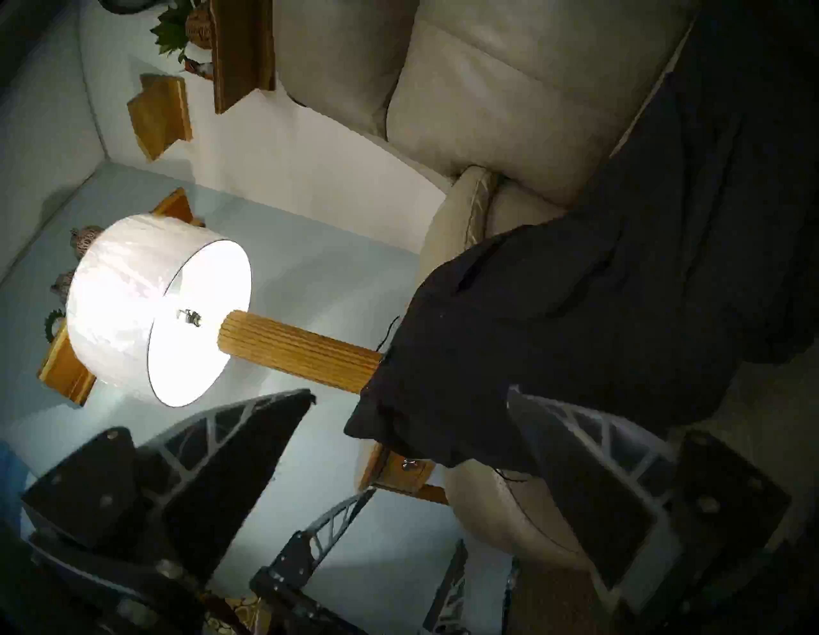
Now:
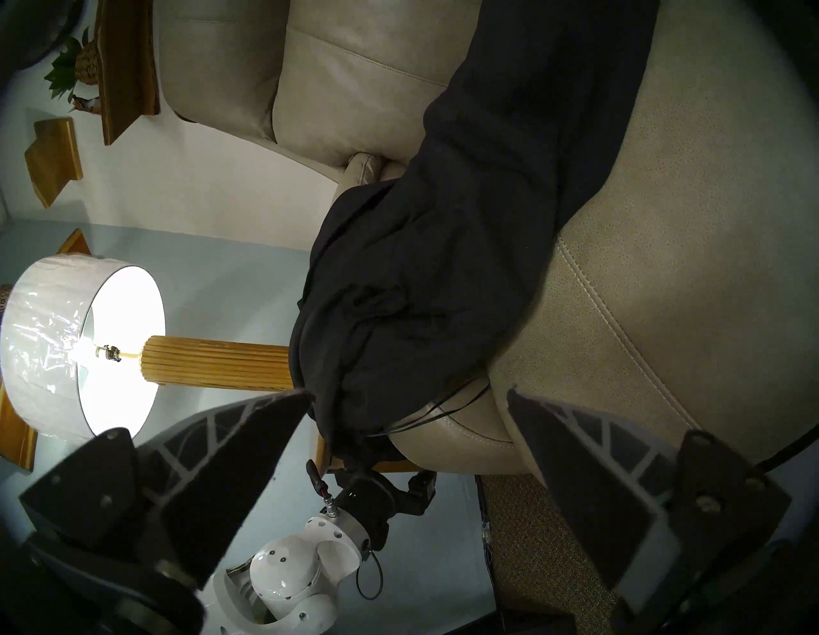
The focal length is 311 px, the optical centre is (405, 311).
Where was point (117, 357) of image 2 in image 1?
[196, 323]
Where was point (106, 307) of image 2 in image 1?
[195, 274]
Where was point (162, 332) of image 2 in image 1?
[245, 308]
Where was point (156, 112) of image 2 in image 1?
[272, 88]
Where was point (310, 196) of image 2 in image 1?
[413, 198]
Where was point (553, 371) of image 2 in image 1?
hidden
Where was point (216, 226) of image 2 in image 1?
[315, 209]
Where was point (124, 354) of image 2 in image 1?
[204, 321]
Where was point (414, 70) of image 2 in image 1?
[558, 83]
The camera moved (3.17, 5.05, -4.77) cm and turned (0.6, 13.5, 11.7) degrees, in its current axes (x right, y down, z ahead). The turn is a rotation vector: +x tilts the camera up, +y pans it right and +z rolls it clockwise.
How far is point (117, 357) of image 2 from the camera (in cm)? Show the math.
In image 1: (196, 323)
Lens distortion: too large to triangulate
Depth ≈ 67.8 cm
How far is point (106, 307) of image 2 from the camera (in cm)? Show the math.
In image 1: (195, 274)
Lens distortion: too large to triangulate
Depth ≈ 64.6 cm
